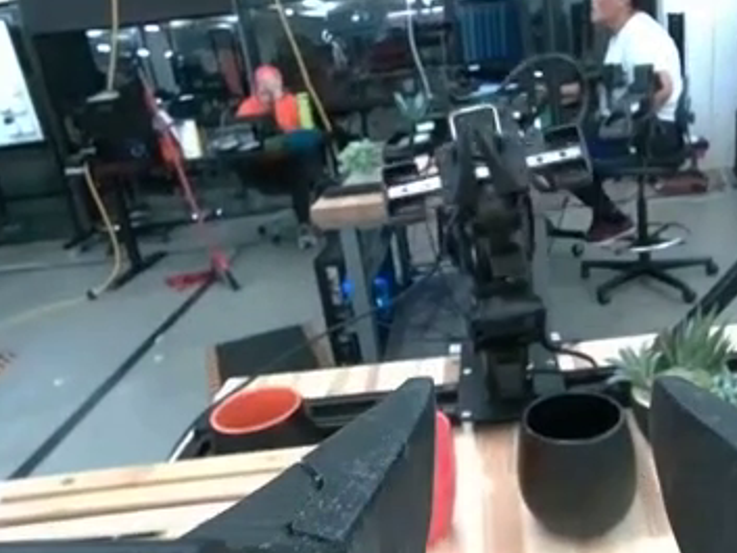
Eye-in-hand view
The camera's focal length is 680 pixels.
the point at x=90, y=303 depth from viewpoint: 4.66 m.
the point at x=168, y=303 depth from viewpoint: 4.42 m.
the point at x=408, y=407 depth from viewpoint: 0.09 m.
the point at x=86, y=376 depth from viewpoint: 3.50 m.
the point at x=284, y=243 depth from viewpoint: 5.26 m.
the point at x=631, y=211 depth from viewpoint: 3.93 m.
